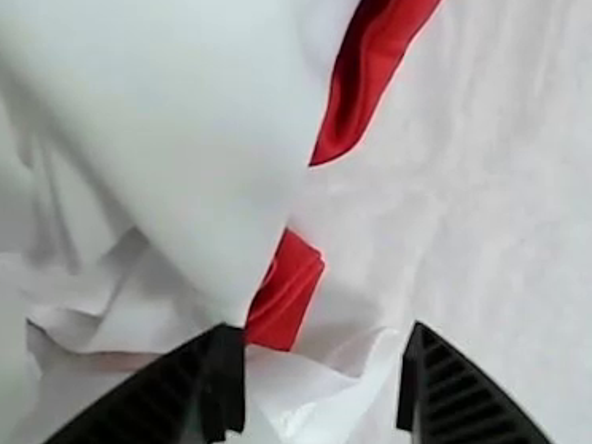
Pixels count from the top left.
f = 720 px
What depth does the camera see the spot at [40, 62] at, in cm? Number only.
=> 9
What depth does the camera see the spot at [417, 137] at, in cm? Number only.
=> 16
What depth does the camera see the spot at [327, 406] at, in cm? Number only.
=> 16
